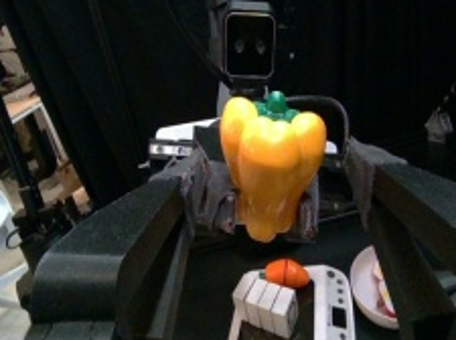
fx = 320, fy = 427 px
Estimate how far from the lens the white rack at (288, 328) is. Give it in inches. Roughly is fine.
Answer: 18 in or so.
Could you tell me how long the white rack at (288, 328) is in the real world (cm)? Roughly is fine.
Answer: Estimated 10 cm.
